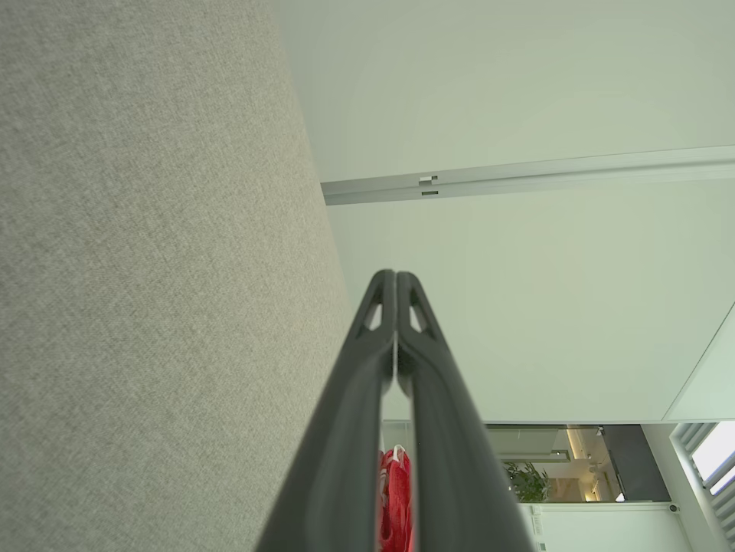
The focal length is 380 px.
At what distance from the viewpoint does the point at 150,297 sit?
0.163 m

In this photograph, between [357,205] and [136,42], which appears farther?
[357,205]

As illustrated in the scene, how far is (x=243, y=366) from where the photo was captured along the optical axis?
0.227 metres

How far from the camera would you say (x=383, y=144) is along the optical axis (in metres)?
0.671

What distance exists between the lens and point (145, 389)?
162mm

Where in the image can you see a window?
(730, 452)

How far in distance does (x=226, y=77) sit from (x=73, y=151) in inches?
4.35

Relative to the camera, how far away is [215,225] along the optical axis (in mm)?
203

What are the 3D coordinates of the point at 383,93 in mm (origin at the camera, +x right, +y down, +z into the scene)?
(30, -314, 629)

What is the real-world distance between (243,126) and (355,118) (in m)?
0.463

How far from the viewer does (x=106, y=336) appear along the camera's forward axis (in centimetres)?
14.5

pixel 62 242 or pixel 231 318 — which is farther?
pixel 231 318

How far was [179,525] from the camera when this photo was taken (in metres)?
0.181

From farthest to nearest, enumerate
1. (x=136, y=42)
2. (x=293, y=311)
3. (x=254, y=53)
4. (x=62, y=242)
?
(x=293, y=311) → (x=254, y=53) → (x=136, y=42) → (x=62, y=242)

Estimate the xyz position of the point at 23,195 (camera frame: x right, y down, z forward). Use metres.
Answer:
(-0.109, -0.026, 0.116)

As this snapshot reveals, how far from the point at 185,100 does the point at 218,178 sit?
0.136ft

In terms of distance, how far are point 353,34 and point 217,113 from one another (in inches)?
18.93

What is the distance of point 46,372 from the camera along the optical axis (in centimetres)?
12.5
